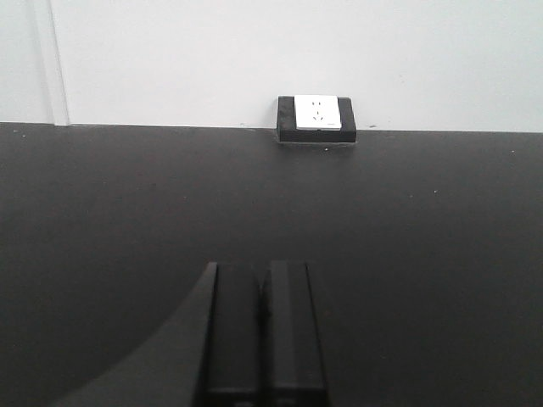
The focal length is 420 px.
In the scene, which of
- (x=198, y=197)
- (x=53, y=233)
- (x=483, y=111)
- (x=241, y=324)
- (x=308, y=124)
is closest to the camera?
(x=241, y=324)

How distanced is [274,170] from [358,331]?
0.350m

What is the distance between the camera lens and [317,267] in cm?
42.7

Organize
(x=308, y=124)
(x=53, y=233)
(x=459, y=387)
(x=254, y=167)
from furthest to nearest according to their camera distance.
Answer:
(x=308, y=124) → (x=254, y=167) → (x=53, y=233) → (x=459, y=387)

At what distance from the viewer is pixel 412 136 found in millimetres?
836

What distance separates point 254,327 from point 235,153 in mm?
637

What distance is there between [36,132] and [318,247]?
2.004 ft

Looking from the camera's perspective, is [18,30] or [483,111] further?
[483,111]

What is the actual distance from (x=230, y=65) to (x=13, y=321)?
605mm

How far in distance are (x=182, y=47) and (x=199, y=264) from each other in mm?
521

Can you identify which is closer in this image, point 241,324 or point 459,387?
point 241,324

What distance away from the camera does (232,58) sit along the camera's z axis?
816mm

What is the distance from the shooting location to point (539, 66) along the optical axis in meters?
0.830

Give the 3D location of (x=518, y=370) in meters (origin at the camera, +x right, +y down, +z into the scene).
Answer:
(0.193, 0.139, 0.315)

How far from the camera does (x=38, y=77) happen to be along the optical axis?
2.701ft

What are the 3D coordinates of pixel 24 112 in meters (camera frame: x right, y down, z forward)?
(-0.475, -0.146, 0.849)

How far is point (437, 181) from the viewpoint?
25.16 inches

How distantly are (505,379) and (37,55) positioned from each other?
2.873ft

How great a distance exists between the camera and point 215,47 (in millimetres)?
807

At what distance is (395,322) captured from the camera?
0.358 metres

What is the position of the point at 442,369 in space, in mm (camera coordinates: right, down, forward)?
(135, 137, 314)

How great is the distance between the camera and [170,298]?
1.238 ft

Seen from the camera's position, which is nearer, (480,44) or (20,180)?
(20,180)
